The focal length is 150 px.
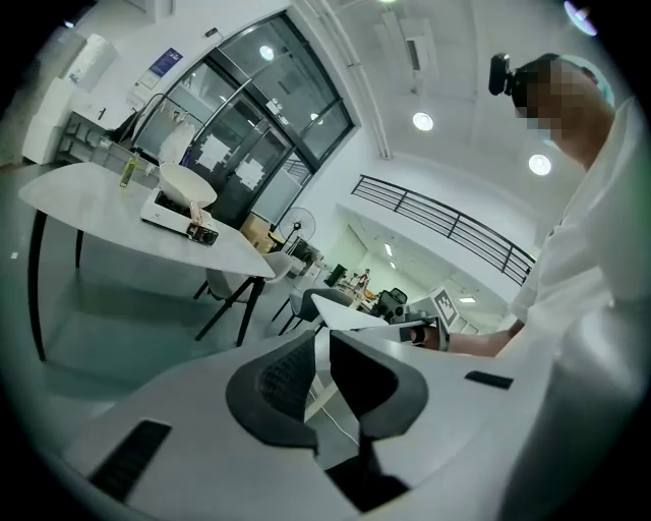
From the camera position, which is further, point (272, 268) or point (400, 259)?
point (400, 259)

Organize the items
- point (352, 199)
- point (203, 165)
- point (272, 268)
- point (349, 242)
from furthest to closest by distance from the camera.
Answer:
point (349, 242), point (352, 199), point (203, 165), point (272, 268)

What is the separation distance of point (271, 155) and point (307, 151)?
89.1 centimetres

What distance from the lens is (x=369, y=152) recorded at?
12.931 feet

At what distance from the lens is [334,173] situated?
3.68m

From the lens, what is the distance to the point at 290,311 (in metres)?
2.13

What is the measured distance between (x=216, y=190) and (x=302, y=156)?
2082mm

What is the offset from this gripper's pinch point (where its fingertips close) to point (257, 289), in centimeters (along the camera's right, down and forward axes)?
(-42.2, 12.3, 78.1)

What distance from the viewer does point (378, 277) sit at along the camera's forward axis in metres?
5.52

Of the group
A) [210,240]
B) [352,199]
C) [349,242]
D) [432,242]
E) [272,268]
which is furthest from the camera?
[349,242]

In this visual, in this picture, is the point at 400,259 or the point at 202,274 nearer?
the point at 202,274

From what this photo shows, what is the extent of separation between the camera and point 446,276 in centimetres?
366.7

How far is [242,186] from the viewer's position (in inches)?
110.11

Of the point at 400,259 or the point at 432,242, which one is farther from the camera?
the point at 400,259

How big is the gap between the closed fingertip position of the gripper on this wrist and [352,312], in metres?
1.14

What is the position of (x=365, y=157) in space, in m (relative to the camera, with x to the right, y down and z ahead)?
(1.206, -3.087, 3.962)

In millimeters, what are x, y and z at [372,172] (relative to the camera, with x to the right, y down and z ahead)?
(1460, -2712, 4193)

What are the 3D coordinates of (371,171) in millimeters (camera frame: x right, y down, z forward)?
(1437, -2758, 4211)

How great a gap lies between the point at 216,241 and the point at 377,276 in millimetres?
5519

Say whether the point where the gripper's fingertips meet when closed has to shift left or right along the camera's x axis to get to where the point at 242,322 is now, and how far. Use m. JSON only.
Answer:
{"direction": "left", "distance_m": 0.609}

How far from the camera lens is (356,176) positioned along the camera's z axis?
165.75 inches

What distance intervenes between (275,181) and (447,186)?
427.4cm

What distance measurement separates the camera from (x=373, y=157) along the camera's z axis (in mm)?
4155

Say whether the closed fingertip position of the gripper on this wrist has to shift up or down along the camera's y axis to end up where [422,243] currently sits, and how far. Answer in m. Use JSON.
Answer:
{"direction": "up", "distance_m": 0.461}

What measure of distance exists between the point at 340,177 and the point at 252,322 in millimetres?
3982

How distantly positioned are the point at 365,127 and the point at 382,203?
7.146ft

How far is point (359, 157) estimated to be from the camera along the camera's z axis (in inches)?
150.97
